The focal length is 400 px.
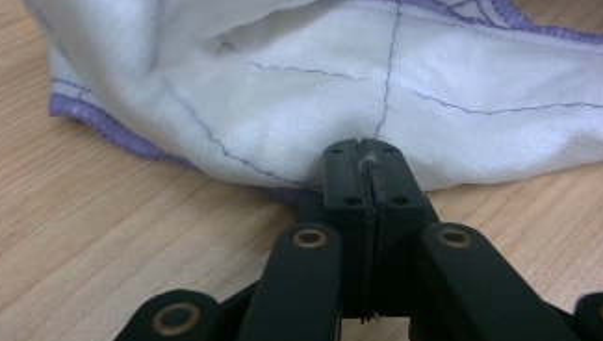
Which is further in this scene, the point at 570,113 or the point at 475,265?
the point at 570,113

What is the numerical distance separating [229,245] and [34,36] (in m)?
0.113

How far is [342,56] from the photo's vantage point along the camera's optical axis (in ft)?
0.381

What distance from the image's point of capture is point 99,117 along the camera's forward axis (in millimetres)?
121

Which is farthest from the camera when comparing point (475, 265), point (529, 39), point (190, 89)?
point (529, 39)

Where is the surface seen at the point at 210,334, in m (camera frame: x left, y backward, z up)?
(0.012, -0.056, -0.023)

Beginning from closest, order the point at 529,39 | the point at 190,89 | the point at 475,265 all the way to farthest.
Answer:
1. the point at 475,265
2. the point at 190,89
3. the point at 529,39

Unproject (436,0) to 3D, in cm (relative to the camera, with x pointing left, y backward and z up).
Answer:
(-4.6, -13.4, 5.8)

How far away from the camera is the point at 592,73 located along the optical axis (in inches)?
4.83

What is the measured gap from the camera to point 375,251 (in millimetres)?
74

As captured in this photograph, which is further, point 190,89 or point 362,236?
point 190,89

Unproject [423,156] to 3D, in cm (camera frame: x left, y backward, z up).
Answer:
(-3.0, -9.6, 0.3)

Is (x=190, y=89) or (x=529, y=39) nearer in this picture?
(x=190, y=89)

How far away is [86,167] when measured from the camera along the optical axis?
12.3cm

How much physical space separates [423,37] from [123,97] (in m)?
0.087

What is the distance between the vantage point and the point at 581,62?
12.4 cm

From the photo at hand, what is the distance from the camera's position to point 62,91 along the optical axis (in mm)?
124

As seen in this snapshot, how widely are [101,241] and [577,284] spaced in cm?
12.6

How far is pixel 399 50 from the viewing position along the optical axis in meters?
0.118

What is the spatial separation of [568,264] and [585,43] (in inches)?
3.06

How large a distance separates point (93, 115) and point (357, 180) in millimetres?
85

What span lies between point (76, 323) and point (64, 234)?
2.5cm

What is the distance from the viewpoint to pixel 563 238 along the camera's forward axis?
106 millimetres
